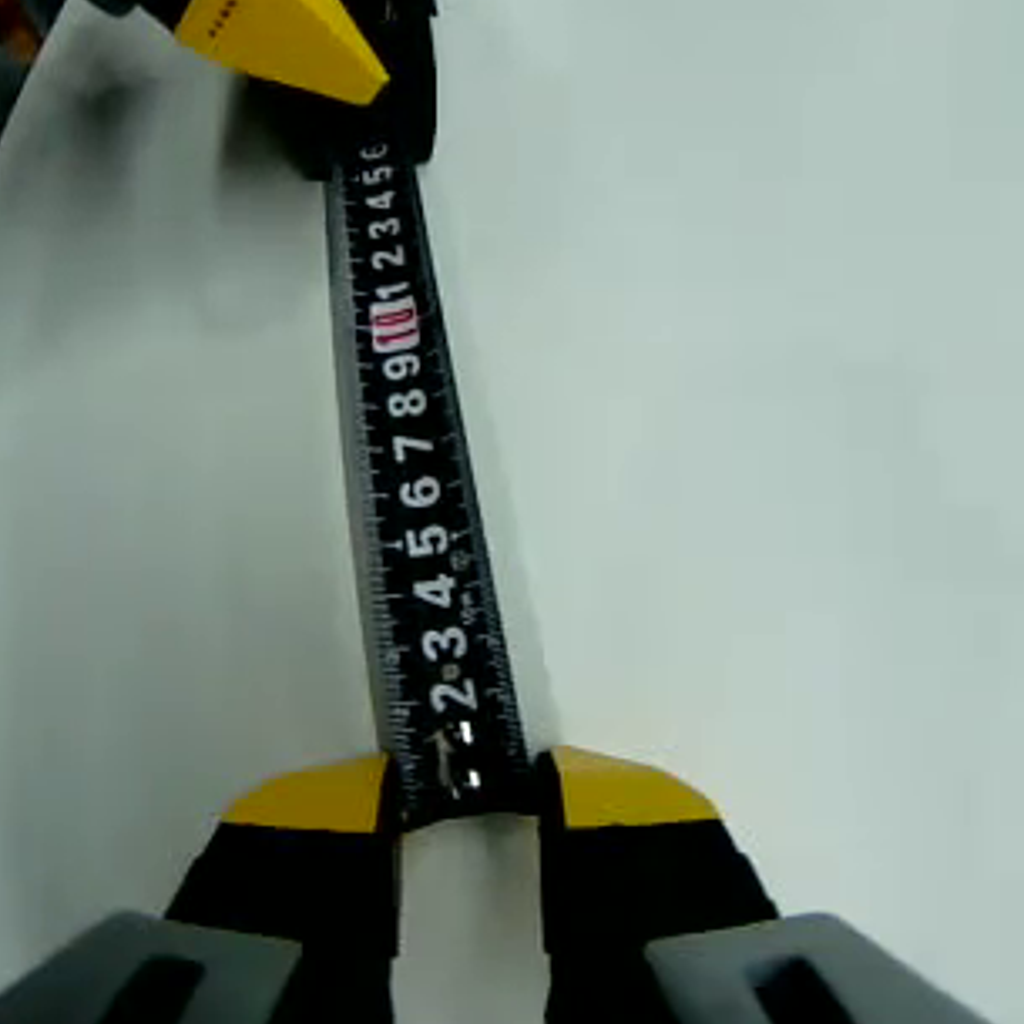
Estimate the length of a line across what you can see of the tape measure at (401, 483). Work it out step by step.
Actual size: about 2.3 cm
Edge pixels: (353, 493), (468, 470)
Size in pixels = sqrt((468 - 353)^2 + (493 - 470)^2) = 117 px
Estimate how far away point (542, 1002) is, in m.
0.104
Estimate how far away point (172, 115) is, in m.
0.218
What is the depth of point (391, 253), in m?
0.168
